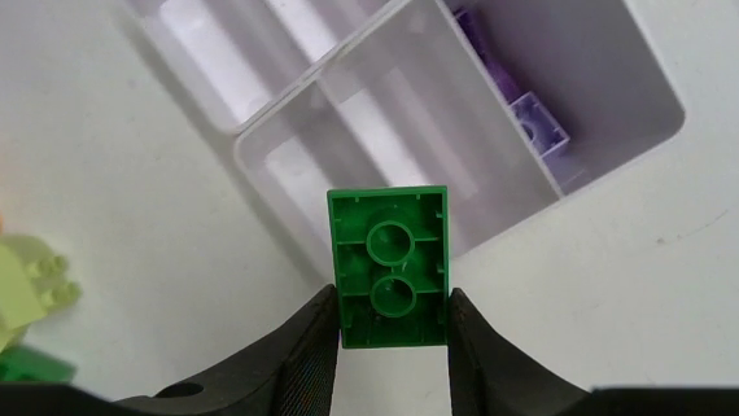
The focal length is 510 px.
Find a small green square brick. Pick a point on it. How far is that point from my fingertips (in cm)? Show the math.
Where the fingertips would meet: at (393, 300), depth ≈ 14.9 cm
Small green square brick: at (390, 232), depth ≈ 14.2 cm
Forward = object depth − fingertip depth = 14.2 − 14.9 = -0.7 cm
Right of the fingertips ≈ 0.0 cm
Down from the fingertips ≈ -2.0 cm
Total distance = √(forward² + right² + down²) = √((-0.7)² + 0.0² + (-2.0)²) = 2.1 cm
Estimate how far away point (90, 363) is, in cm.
28.5
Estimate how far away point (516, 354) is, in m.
0.096
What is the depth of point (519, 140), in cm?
19.4
